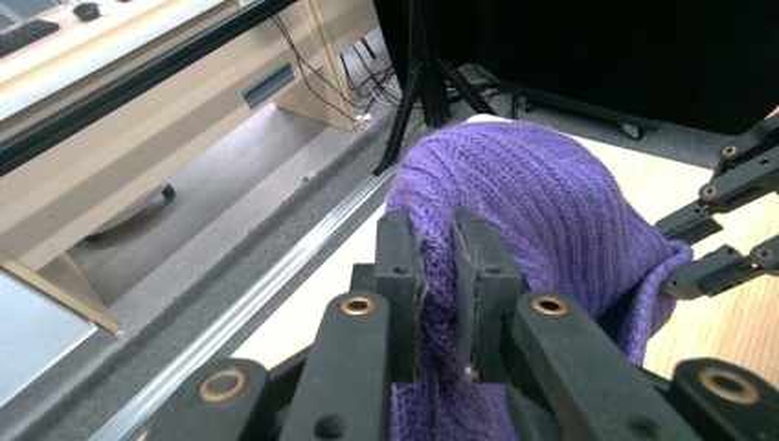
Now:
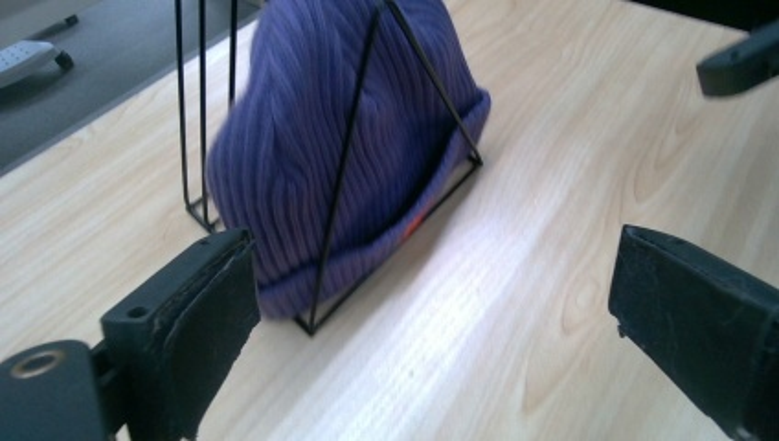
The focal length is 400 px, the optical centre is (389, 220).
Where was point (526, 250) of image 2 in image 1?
out of view
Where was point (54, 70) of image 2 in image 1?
[161, 201]
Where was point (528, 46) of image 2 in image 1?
hidden
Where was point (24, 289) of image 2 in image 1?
out of view
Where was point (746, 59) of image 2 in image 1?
moved
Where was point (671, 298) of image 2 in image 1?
on the gripper
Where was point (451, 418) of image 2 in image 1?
out of view
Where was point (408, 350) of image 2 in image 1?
out of view
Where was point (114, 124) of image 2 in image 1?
[264, 344]
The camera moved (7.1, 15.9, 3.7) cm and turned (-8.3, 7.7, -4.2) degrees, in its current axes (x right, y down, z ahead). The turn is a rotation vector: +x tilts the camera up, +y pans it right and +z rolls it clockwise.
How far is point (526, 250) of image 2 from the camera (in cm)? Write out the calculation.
Match in image 1: out of view, so can't triangulate
Depth by eye ~ 28.9 cm
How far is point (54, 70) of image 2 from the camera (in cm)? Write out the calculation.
Match in image 1: (161, 201)
Lens distortion: small
Without the rotation = (161, 201) rotated by (8.3, -7.7, 4.2) degrees = (82, 117)
Disparity in y = 117 - 70 = 47 px
Pixels from centre = 117 - 220 = -103 px
Depth = (focal length * move down - pixels from centre * move ahead) / disparity = (400 * 15.9 - (-103) * 3.7) / 47 = (6360 - (-381.1)) / 47 = 6741.1 / 47 = 143.4 cm
